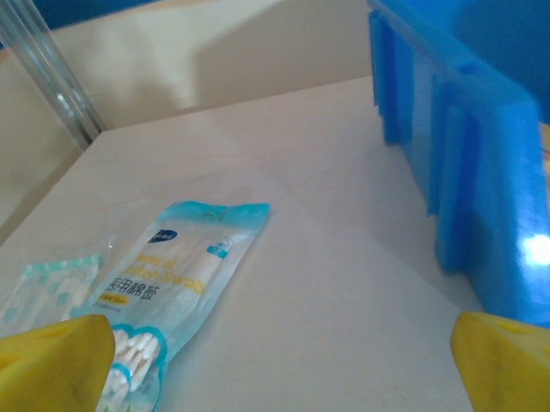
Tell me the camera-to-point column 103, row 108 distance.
48.5 centimeters
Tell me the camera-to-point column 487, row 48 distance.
25.3 centimeters
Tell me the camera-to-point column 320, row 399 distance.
15.2 centimeters
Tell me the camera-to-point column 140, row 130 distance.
44.3 centimeters
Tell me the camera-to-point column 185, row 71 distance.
44.6 centimeters
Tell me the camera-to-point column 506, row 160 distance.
9.9 centimeters
